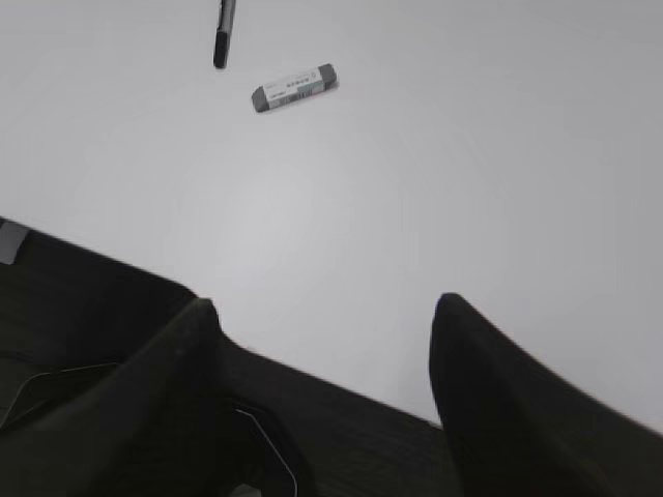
The gap from the gripper tips to the eraser at 277,93 is around 28 cm.
Centering the tool tip on the black pen at 222,51 calls for a sideways translation of 8 cm to the left.
The approach-axis offset between the TCP and the black pen at 222,51 is 32 cm.
The up/down move of the end effector in its own frame that lines it up with the black pen at 222,51 is 4 cm up.
